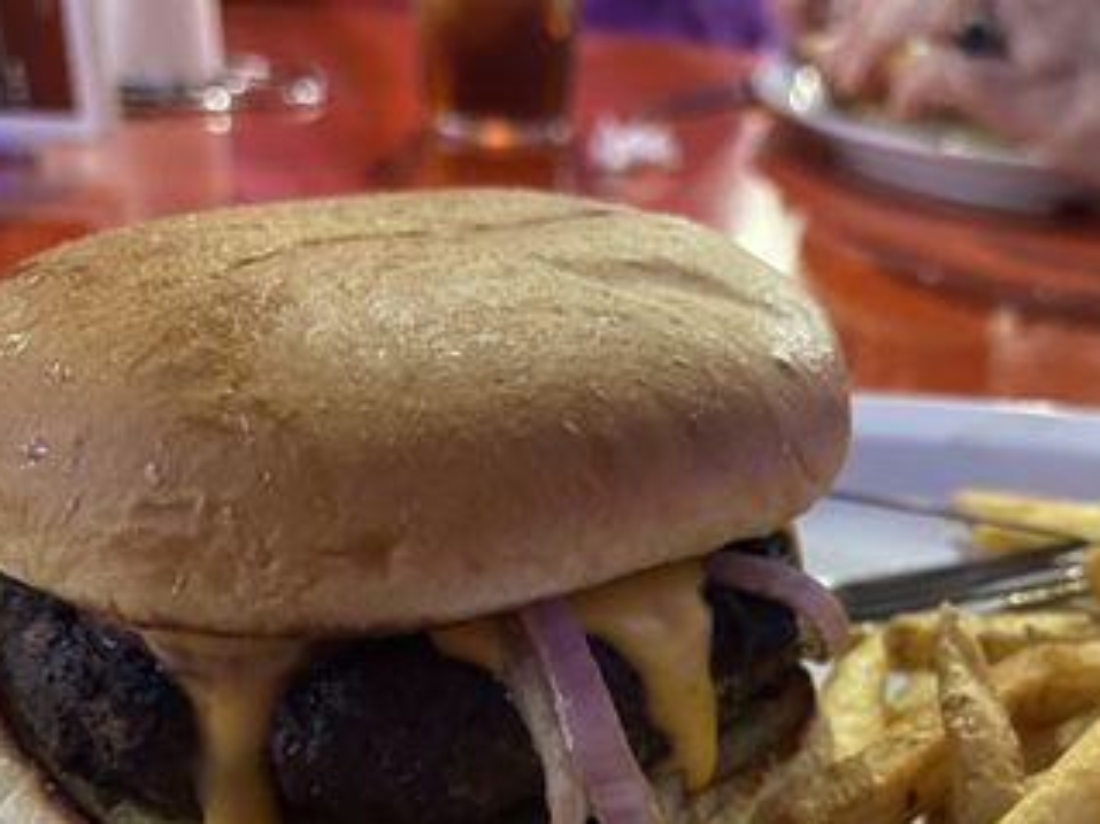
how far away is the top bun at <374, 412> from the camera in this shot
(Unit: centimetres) 32.4
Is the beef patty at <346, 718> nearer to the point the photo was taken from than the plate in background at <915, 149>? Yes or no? Yes.
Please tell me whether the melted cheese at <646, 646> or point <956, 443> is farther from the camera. point <956, 443>
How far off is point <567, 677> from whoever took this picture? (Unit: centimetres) 33.5
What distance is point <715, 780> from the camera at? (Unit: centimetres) 36.4
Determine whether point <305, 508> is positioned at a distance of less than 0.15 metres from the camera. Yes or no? No.
